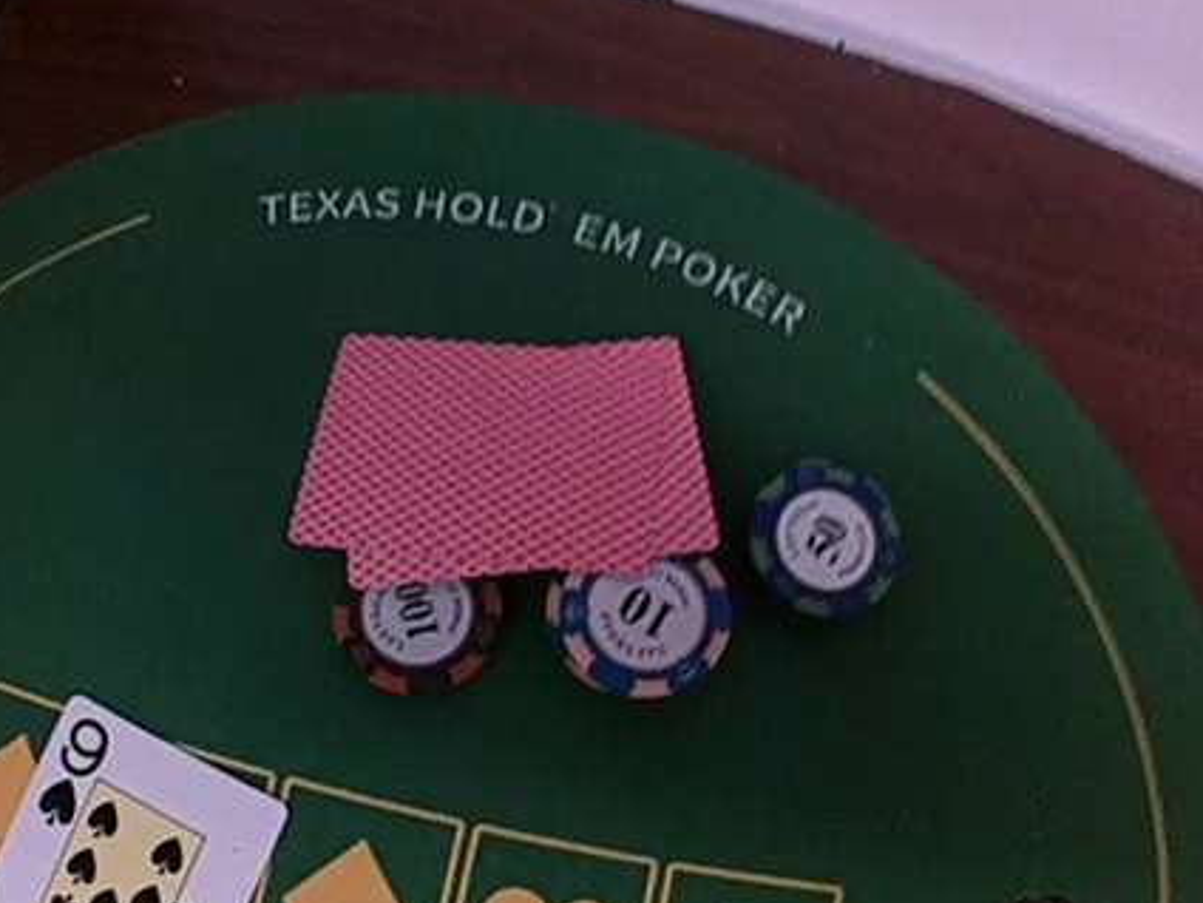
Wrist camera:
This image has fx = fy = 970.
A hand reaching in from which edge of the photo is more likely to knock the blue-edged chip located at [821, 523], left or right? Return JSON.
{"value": "right"}

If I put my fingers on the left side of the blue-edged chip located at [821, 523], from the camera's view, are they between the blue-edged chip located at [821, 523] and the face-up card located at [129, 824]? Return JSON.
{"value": "yes"}

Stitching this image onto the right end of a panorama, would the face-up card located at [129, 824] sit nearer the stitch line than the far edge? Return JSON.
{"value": "yes"}

